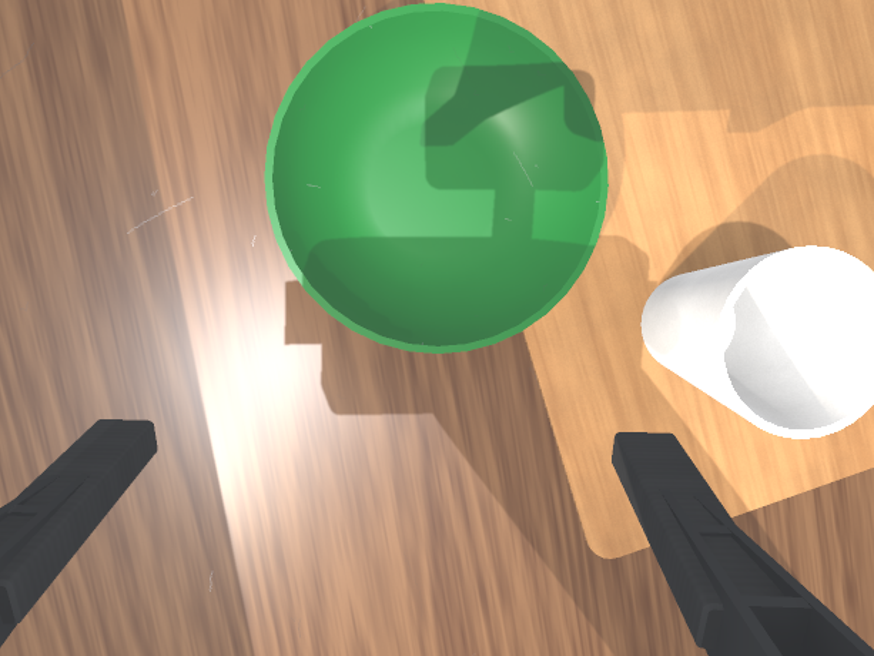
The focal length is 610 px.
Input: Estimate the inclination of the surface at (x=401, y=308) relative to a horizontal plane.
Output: 43 degrees
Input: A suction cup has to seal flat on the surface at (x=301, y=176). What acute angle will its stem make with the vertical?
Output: 47 degrees
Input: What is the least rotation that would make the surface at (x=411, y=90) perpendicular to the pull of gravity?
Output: 29 degrees
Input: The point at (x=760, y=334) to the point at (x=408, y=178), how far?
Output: 17 cm
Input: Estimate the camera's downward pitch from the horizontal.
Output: 81 degrees
